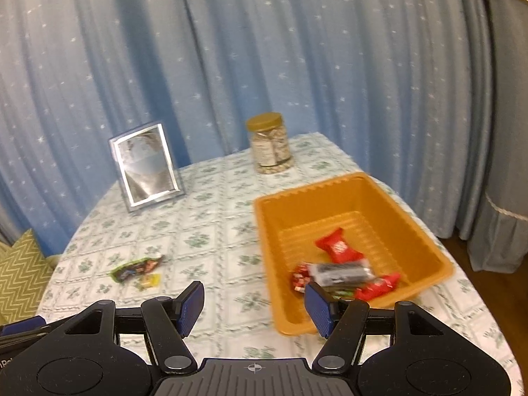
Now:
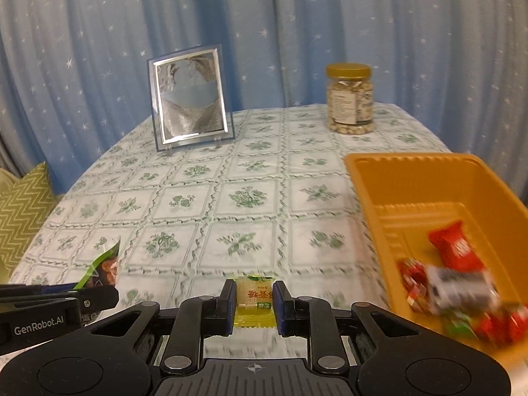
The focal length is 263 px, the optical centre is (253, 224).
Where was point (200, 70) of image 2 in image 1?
[149, 143]
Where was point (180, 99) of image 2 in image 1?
[139, 169]
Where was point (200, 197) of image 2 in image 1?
[165, 245]
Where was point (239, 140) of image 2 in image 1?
[189, 195]
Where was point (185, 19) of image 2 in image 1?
[132, 92]
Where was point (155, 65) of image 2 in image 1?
[115, 144]
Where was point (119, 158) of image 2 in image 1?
[99, 221]
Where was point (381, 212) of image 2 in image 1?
[290, 232]
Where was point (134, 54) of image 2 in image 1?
[95, 128]
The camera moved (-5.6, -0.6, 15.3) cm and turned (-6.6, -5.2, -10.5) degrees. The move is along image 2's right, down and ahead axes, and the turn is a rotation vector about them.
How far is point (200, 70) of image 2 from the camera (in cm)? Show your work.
Match in image 1: (149, 143)
Lens distortion: too large to triangulate
Estimated depth ≈ 47.1 cm
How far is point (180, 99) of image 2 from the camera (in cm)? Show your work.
Match in image 1: (139, 169)
Lens distortion: too large to triangulate
Estimated depth ≈ 49.3 cm
